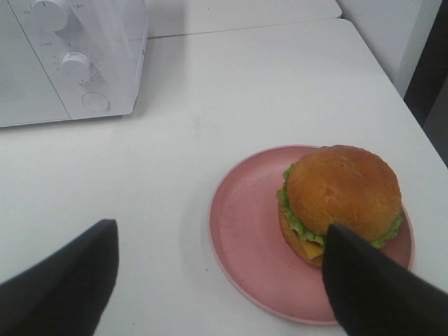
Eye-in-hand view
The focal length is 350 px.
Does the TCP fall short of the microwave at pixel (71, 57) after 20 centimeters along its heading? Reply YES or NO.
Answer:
YES
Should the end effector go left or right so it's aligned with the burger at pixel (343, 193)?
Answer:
For the burger at pixel (343, 193), it's right.
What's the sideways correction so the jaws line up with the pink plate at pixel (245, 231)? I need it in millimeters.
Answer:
Roughly 28 millimeters right for the pink plate at pixel (245, 231).
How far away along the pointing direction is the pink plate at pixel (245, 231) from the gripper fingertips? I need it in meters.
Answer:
0.232 meters or so.
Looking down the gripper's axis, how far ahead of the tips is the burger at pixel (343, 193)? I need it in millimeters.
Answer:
Around 167 millimeters to go.
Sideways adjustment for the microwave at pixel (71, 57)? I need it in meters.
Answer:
0.184 meters left, more or less.
